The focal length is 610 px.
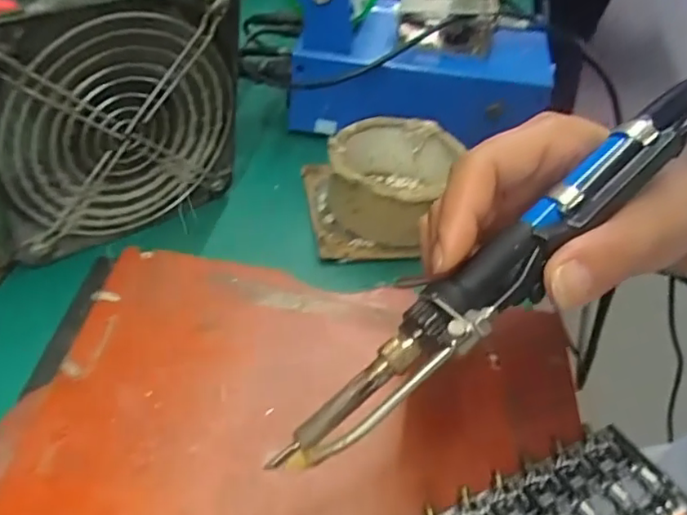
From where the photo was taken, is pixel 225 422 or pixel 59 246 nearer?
pixel 225 422

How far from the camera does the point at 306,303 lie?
0.308 meters

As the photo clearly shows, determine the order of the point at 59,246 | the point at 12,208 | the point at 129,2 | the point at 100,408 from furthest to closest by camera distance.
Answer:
1. the point at 59,246
2. the point at 12,208
3. the point at 129,2
4. the point at 100,408

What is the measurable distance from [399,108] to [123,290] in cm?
26.5

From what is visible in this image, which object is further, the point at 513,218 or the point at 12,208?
the point at 12,208

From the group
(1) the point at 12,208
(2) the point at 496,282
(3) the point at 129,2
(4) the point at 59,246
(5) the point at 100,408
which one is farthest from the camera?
(4) the point at 59,246

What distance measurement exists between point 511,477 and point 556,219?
0.104 meters

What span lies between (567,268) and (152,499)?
17.3 centimetres

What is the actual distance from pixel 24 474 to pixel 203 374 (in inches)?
3.31

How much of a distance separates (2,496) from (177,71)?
0.223 m

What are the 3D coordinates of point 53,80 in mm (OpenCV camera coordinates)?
(-139, -85, 277)

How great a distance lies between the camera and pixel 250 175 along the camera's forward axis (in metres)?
0.456

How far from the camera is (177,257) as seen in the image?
0.316 m

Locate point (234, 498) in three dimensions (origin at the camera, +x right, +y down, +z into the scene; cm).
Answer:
(-4.3, 9.4, 23.3)

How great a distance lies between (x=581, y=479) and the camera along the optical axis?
25.3 cm

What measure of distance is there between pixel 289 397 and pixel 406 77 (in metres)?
0.263

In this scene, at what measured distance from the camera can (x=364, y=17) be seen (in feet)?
1.461

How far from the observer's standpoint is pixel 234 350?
28.4 cm

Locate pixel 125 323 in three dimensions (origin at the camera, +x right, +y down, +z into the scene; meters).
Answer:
(-0.106, 0.032, 0.284)

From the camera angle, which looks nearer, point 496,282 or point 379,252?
point 496,282

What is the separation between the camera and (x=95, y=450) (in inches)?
9.31

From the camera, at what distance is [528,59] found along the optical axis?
45.6 centimetres

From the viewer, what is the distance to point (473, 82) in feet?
1.450
